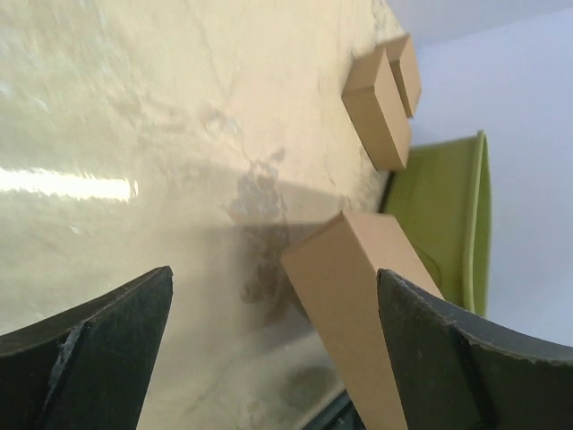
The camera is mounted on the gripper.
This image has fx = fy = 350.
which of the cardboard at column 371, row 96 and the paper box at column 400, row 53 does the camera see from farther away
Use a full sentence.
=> Measured from the camera, the farther of the cardboard at column 371, row 96 and the paper box at column 400, row 53 is the paper box.
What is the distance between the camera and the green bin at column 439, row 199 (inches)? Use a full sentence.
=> The green bin at column 439, row 199 sits 22.8 in from the camera.
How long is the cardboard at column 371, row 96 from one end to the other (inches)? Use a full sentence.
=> The overall length of the cardboard at column 371, row 96 works out to 7.7 in.
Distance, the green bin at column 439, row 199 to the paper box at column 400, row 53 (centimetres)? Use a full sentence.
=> The paper box at column 400, row 53 lies at a distance from the green bin at column 439, row 199 of about 25.4 cm.
